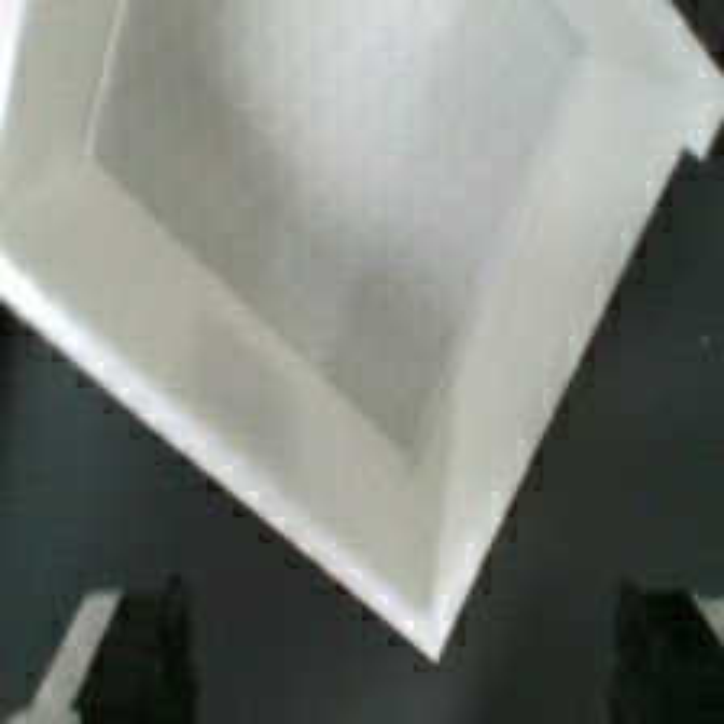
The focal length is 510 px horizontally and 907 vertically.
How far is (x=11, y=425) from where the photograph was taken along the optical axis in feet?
0.472

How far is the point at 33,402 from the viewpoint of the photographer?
14.2 centimetres

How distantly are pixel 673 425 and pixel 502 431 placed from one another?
0.071 metres

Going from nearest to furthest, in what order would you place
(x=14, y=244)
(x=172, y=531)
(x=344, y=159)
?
(x=14, y=244)
(x=344, y=159)
(x=172, y=531)

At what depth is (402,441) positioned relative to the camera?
0.484ft

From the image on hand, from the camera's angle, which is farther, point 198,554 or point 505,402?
point 198,554

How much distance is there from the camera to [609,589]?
0.166 m

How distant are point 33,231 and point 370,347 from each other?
0.079 metres

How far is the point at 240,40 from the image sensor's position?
122 mm

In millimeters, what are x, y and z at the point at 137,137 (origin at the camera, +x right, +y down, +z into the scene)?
(-56, -30, 126)

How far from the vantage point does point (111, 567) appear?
0.156 meters

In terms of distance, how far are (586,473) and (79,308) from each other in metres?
0.137

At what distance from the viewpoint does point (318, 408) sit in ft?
0.441

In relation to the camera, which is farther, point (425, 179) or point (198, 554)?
point (198, 554)

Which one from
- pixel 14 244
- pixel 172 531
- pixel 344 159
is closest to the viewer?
pixel 14 244

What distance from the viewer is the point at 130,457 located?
0.485ft

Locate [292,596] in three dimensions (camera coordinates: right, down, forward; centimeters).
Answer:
(-2.4, 4.3, 16.2)

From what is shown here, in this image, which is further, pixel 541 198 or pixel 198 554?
pixel 198 554

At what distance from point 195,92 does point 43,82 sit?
33mm

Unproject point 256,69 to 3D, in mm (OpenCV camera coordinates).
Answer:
(-27, -39, 123)

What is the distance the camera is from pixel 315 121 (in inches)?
4.98

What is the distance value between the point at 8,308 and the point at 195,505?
0.057 meters

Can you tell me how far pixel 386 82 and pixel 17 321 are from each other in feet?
0.341
